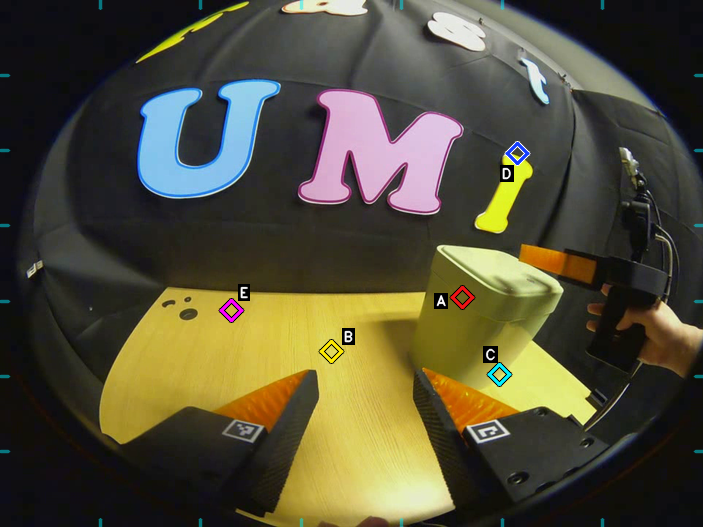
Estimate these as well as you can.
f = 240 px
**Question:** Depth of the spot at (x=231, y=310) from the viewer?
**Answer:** 56.4 cm.

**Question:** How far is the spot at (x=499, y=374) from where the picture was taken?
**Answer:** 37.3 cm.

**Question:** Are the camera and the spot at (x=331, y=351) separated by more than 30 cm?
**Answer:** Yes.

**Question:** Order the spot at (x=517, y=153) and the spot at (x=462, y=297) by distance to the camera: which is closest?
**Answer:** The spot at (x=462, y=297).

